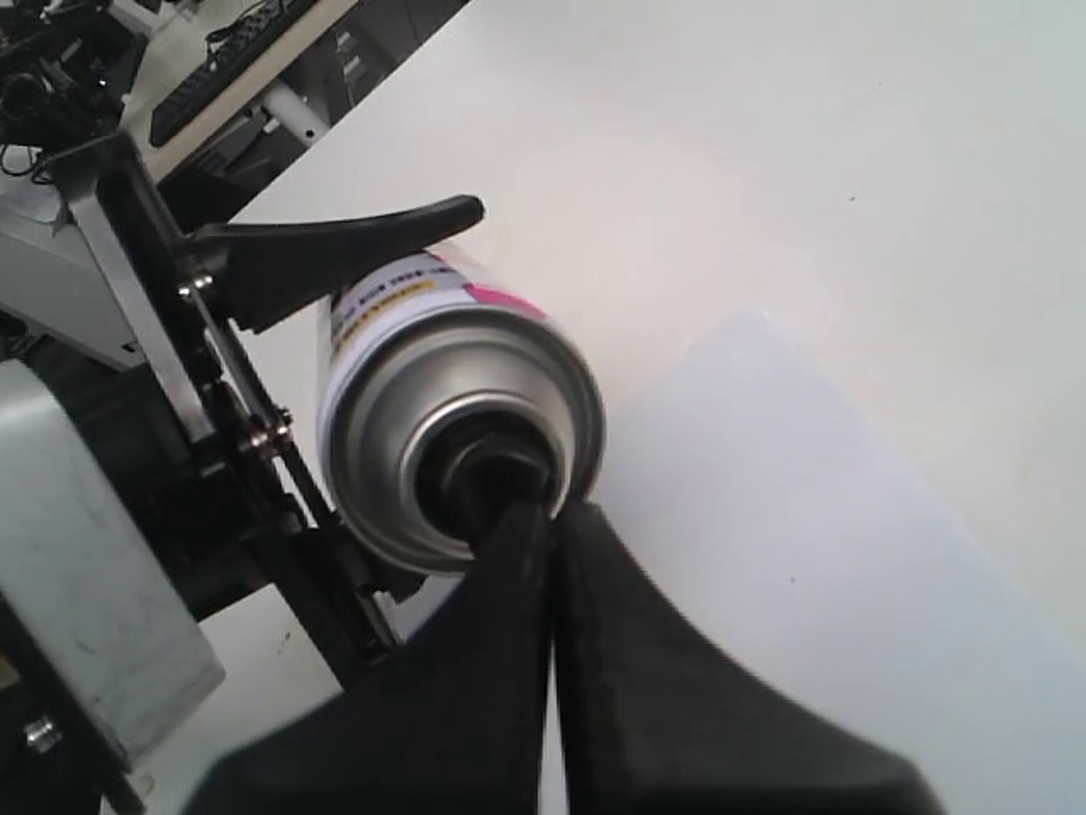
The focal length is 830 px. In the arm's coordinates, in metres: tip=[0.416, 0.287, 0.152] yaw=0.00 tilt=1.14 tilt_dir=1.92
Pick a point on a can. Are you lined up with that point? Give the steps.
Can: pixel (438, 355)
Going straight down, the gripper lands at: (902, 810)
Gap right in the image: about -0.027 m
Gap up in the image: about 0.060 m
Image right, in the arm's axes = (cos(yaw), sin(yaw)) = (cos(0.00), sin(0.00)) = (1.000, 0.000)
Image up, in the arm's axes = (-sin(yaw), cos(yaw)) = (0.000, 1.000)
Move = gap right * image right + gap up * image up = -0.027 * (1.000, 0.000) + 0.060 * (0.000, 1.000) = (-0.027, 0.060) m
New position = tip + move = (0.416, 0.287) + (-0.027, 0.060) = (0.389, 0.347) m
Length of the move = sqrt((-0.027)^2 + 0.060^2) = 0.066 m
Lined up (within 0.02 m)? 0.066 >= 0.02, so no
